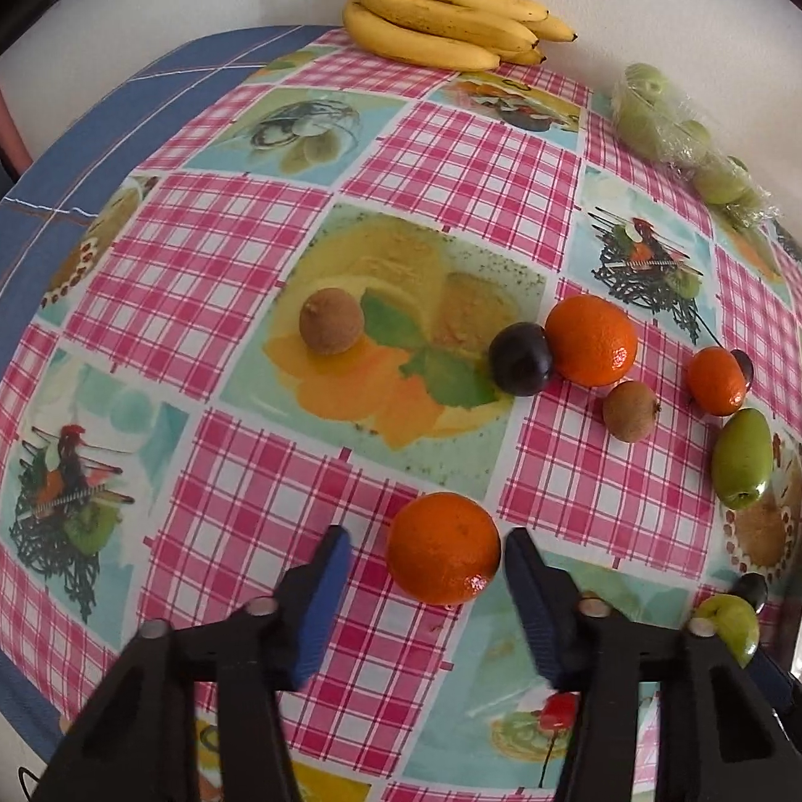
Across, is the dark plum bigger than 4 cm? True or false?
false
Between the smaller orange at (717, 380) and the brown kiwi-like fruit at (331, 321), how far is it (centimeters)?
They're about 17.4 cm apart.
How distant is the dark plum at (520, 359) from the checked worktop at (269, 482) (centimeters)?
About 10.2 cm, straight-line.
